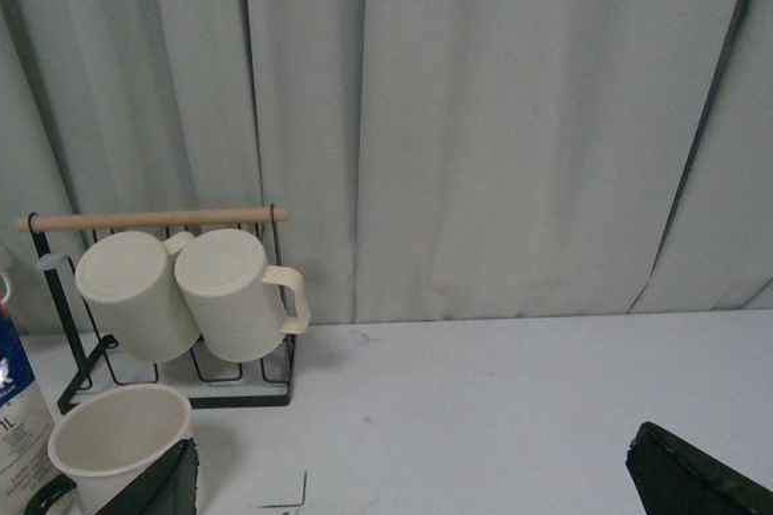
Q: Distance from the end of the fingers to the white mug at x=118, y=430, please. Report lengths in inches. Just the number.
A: 14.4
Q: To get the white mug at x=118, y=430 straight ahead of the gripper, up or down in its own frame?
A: down
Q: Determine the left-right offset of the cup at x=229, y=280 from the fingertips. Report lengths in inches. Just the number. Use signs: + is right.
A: -4.0
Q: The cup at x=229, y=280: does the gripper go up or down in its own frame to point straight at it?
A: down
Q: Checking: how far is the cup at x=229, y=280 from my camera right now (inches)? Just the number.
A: 16.3
